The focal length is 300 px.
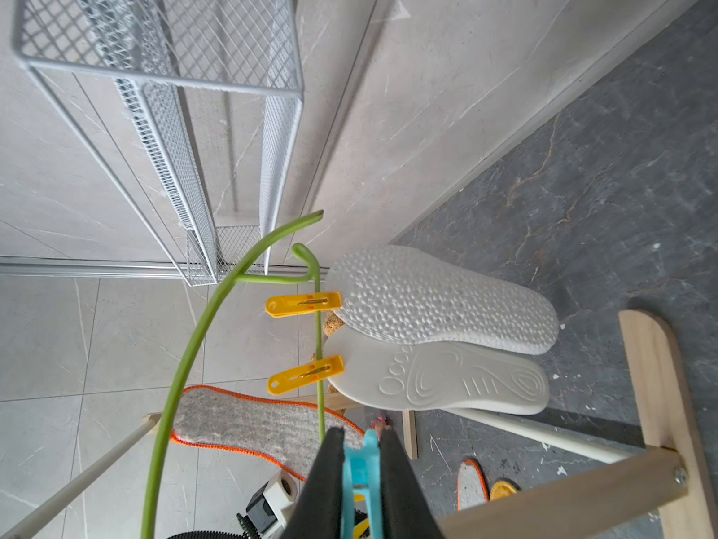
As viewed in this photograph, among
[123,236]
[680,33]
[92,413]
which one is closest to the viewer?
[680,33]

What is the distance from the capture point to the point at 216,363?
0.826m

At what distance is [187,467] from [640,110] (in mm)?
1015

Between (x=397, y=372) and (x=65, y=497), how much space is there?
27.8cm

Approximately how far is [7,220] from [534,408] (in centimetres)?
85.1

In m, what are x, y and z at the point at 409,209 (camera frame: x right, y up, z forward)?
(0.097, 0.108, 0.578)

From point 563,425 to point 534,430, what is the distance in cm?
2.9

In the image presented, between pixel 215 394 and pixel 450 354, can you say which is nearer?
pixel 450 354

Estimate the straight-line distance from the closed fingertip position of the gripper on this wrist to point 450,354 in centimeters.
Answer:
18.9

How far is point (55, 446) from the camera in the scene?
694 mm

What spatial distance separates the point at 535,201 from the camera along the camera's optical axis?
34.7cm

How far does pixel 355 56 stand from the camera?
28.7 cm

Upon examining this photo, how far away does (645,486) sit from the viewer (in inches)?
8.12

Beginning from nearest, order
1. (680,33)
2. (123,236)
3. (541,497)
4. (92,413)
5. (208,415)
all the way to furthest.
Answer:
(541,497) → (680,33) → (208,415) → (123,236) → (92,413)

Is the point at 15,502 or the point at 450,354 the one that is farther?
the point at 15,502

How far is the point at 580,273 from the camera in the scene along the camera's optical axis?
0.298 m

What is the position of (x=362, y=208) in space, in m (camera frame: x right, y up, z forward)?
(0.007, 0.108, 0.574)

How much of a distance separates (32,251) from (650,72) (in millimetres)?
1078

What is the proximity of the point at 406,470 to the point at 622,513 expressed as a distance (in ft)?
0.756

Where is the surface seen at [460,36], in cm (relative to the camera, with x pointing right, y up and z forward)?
(9.3, 19.7, 27.1)

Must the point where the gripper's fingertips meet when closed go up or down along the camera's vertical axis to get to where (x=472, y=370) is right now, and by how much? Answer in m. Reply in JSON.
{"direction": "down", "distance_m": 0.033}

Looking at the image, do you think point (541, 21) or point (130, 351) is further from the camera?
point (130, 351)

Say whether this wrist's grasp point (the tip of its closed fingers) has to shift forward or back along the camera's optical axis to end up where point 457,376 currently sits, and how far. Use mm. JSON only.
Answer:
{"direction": "forward", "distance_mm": 166}

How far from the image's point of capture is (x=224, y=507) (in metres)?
0.755

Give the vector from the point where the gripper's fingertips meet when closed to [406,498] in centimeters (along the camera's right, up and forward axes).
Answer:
(0.7, 0.5, -3.1)

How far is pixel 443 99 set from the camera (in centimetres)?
33.9

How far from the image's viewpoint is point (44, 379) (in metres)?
0.714
